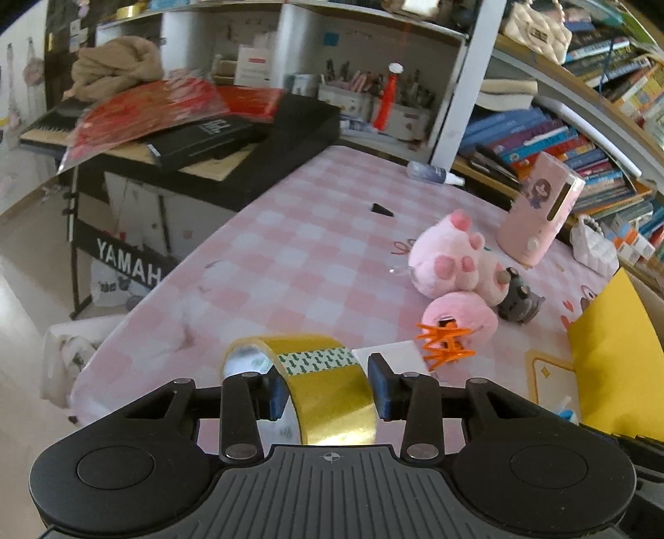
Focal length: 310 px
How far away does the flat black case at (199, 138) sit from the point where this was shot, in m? 0.384
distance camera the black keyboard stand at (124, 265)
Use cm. 80.7
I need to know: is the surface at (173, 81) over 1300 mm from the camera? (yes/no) no
